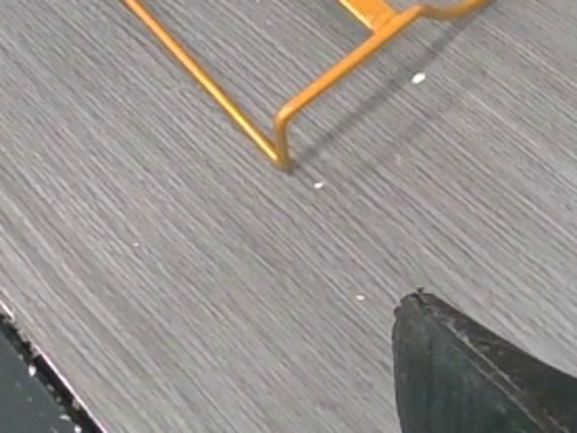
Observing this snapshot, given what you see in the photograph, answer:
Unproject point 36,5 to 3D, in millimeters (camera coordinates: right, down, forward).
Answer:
(-120, -100, 414)

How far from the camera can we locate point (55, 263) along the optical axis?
1.202 feet

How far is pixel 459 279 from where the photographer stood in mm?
349

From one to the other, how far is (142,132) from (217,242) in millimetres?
62

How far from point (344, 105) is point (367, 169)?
31 millimetres

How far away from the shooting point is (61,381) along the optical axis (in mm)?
353

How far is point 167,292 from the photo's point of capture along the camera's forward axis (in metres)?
0.36

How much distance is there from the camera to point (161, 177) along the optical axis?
37.6cm

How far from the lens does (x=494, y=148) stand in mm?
367

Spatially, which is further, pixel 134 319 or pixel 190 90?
pixel 190 90

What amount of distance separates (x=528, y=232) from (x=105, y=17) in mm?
207

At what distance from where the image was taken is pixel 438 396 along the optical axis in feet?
0.41

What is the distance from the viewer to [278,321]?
0.35 meters

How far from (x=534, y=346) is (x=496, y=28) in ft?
0.44

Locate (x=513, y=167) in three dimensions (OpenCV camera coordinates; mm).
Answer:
(86, -19, 363)

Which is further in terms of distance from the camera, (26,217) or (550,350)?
(26,217)

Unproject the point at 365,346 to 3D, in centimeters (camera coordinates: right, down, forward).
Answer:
(2.8, 4.9, 34.3)

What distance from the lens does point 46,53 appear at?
404mm

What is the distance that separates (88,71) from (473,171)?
0.17 m

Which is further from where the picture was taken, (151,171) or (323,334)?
(151,171)

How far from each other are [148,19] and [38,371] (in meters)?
0.16
